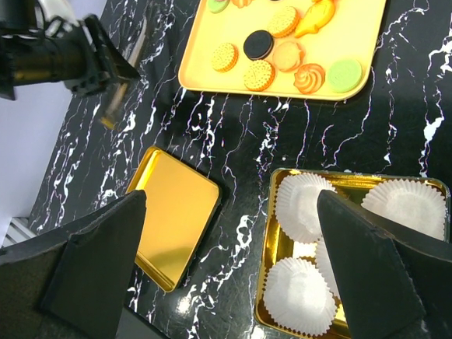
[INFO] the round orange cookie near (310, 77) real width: 0.037m
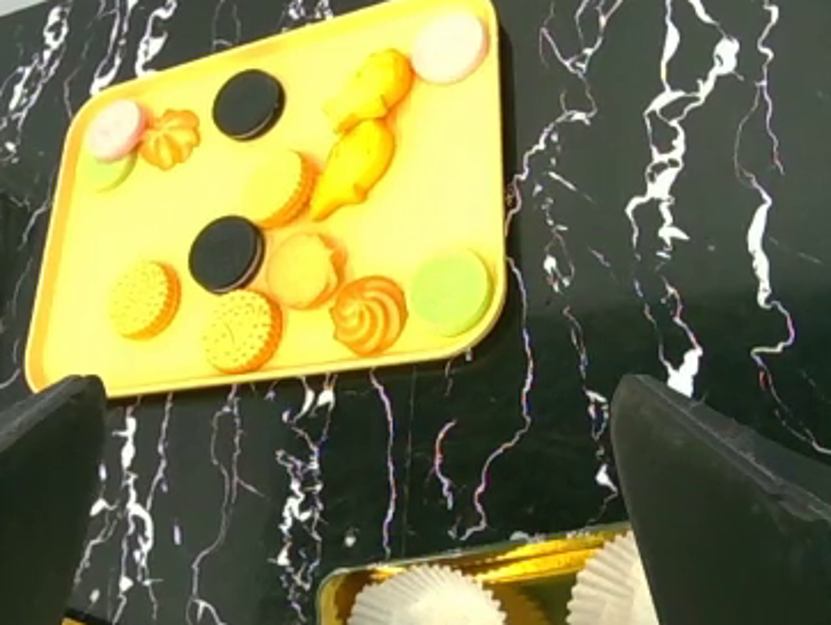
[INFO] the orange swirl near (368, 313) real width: 0.038m
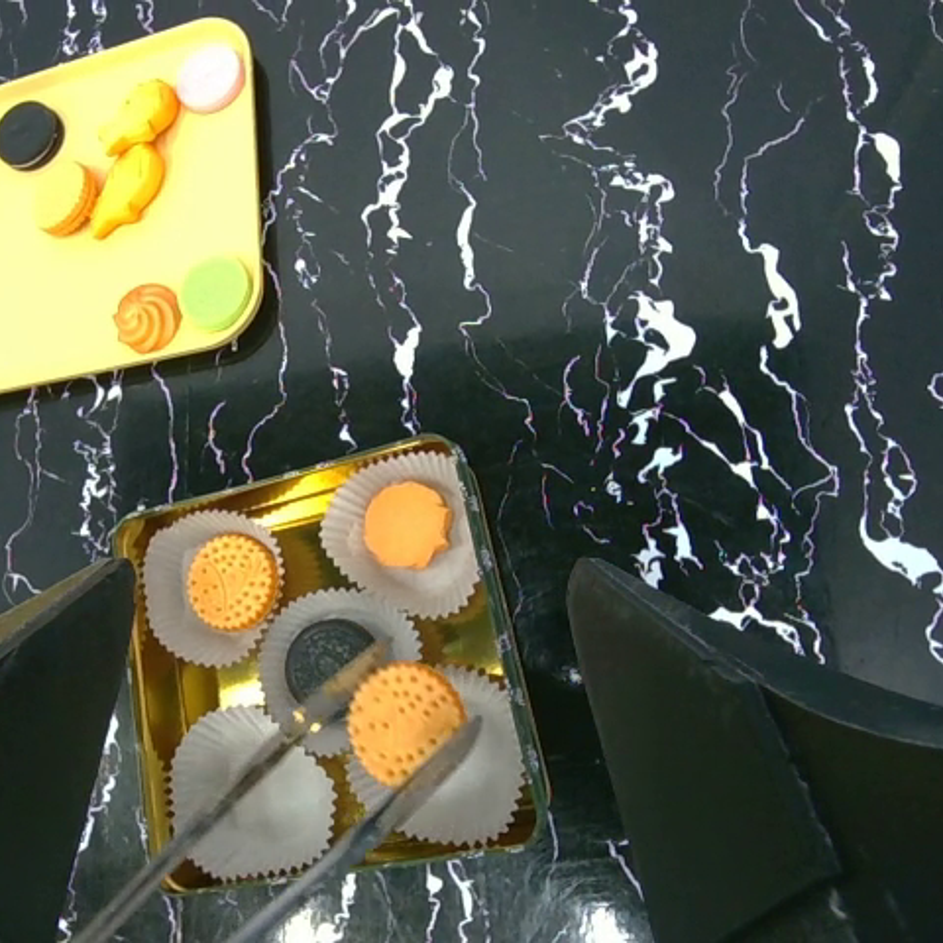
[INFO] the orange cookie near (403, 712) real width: 0.045m
